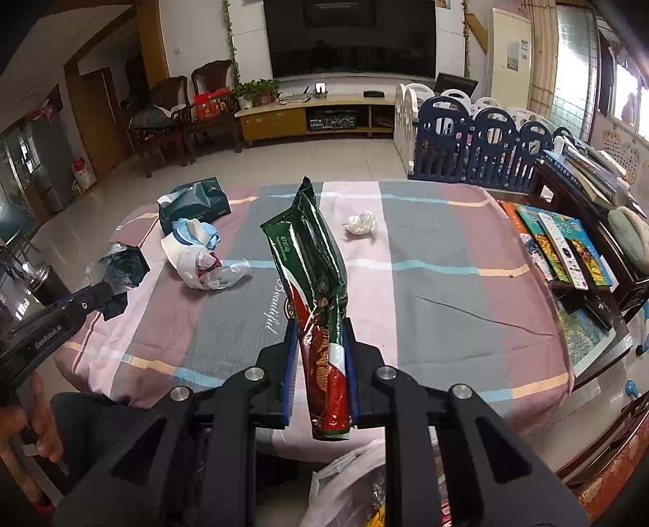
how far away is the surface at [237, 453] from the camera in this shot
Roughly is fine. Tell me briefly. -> Looks like 4 cm.
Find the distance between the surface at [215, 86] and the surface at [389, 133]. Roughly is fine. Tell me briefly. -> About 193 cm, straight-line.
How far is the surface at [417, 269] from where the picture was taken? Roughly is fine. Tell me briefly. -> That's 37 cm.
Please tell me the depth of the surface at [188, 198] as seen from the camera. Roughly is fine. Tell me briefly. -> Somewhere near 46 cm.
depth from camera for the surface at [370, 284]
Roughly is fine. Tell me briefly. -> 36 cm, roughly.
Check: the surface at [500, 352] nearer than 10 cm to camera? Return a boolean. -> false
